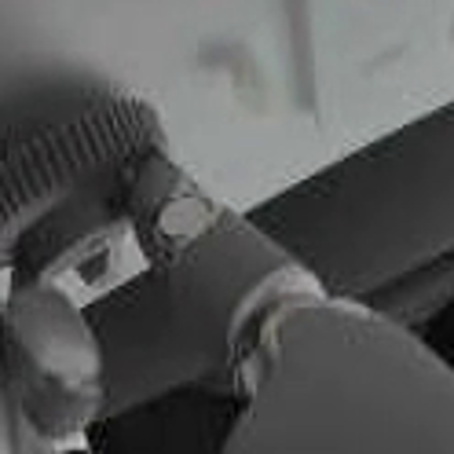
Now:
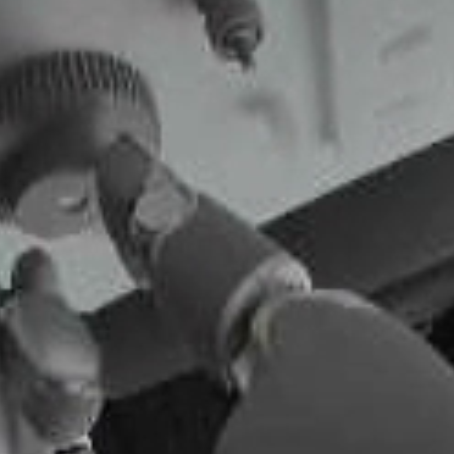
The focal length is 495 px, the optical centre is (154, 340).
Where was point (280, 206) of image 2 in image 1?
[259, 192]
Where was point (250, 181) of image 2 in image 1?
[221, 159]
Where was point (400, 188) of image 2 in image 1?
[392, 171]
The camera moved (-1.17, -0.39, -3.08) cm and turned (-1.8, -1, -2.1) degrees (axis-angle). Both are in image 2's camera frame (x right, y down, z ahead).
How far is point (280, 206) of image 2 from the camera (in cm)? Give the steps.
In image 1: (259, 192)
Lens distortion: too large to triangulate
Depth by eye ≈ 24.8 cm
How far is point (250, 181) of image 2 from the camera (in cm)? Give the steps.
In image 1: (221, 159)
Lens distortion: too large to triangulate
Depth by eye ≈ 21.2 cm
